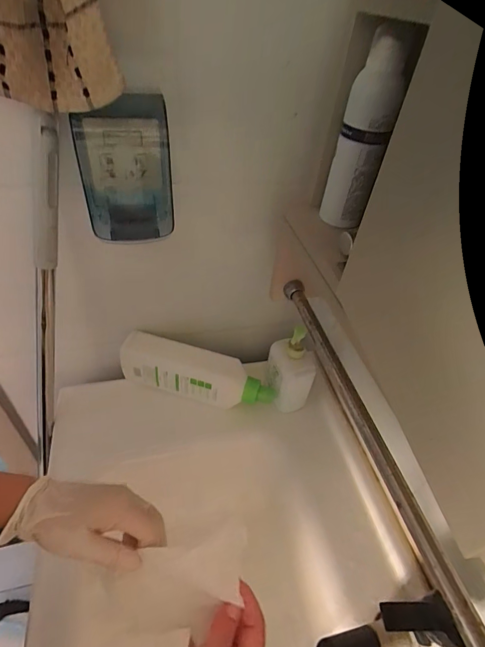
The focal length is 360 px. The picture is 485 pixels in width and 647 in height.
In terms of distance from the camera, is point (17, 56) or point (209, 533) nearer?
point (17, 56)

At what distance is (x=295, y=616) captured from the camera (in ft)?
1.841

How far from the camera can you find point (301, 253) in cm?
49.8

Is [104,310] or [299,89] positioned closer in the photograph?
[299,89]

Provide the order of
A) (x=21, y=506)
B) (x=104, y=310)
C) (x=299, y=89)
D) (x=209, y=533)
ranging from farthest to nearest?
(x=104, y=310), (x=209, y=533), (x=299, y=89), (x=21, y=506)

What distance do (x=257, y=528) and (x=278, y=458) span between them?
0.399 feet

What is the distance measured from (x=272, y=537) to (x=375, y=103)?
0.637 m

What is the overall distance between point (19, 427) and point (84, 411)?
0.577ft

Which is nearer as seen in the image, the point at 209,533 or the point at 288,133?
the point at 288,133

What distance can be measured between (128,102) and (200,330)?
44.0 centimetres

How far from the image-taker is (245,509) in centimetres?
64.5

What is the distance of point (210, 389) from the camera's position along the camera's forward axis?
625 mm

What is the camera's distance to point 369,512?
0.560 meters

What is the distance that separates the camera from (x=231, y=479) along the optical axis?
2.163 feet

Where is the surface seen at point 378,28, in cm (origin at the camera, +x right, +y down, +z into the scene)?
(11.5, -24.8, 30.7)

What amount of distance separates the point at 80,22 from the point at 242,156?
27.0 cm

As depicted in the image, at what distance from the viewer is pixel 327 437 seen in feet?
2.076

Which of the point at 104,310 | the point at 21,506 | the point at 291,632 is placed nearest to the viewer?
the point at 21,506

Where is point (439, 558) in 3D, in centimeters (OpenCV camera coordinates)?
(15.8, 18.9, 29.3)

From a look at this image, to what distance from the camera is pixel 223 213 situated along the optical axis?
61.7 centimetres

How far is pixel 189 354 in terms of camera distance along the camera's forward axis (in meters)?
0.627

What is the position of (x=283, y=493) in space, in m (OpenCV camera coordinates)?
(0.071, 0.295, 0.633)

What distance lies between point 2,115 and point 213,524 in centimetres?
66.0
